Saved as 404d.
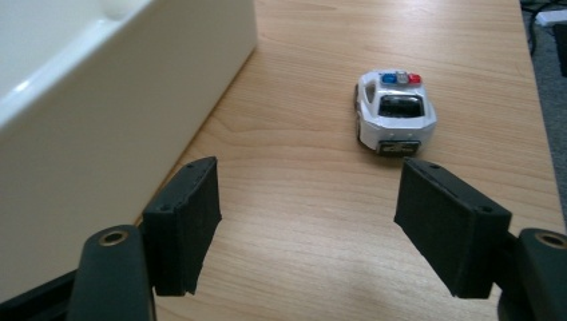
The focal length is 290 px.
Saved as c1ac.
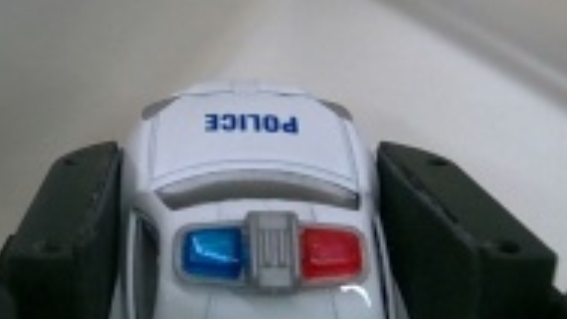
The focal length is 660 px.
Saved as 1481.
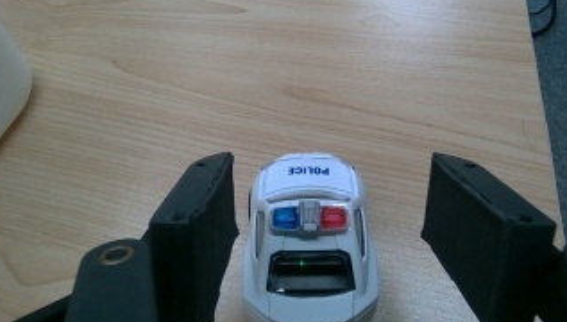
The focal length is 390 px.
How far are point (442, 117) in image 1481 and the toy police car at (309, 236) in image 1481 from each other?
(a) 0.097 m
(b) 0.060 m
(a)
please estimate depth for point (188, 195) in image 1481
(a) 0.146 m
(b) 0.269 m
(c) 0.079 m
(c)
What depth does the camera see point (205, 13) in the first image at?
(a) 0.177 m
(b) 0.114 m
(a)
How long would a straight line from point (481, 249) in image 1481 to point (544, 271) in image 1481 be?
0.011 m
